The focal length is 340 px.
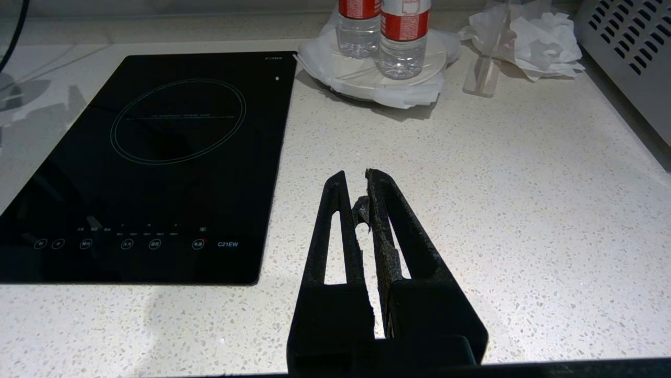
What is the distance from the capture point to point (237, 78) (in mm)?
543

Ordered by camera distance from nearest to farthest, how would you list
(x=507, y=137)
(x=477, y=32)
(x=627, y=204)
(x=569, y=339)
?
(x=569, y=339)
(x=627, y=204)
(x=507, y=137)
(x=477, y=32)

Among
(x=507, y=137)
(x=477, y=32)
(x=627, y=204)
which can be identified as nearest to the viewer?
(x=627, y=204)

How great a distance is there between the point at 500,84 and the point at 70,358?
1.995 feet

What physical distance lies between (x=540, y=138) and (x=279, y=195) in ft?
1.12

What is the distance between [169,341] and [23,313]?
0.487 ft

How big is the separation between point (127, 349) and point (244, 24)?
548mm

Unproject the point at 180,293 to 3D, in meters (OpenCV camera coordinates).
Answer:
(-0.149, 0.098, 0.319)

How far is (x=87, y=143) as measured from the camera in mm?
458

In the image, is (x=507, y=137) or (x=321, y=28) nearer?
(x=507, y=137)

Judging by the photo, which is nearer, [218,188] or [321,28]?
[218,188]

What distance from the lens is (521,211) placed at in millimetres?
369

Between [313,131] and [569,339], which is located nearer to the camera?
[569,339]

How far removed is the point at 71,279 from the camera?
331 millimetres

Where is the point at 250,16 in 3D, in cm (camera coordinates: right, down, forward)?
(-15.9, -31.6, 61.3)

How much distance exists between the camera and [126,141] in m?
0.46

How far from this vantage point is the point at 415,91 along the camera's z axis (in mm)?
446

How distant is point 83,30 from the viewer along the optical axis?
62.8cm

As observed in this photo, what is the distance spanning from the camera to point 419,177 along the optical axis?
1.320ft

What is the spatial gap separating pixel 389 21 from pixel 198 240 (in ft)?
1.13

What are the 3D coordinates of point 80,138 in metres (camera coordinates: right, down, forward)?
(-0.357, -0.070, 0.465)

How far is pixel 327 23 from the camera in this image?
578 mm

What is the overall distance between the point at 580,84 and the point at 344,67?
1.175ft
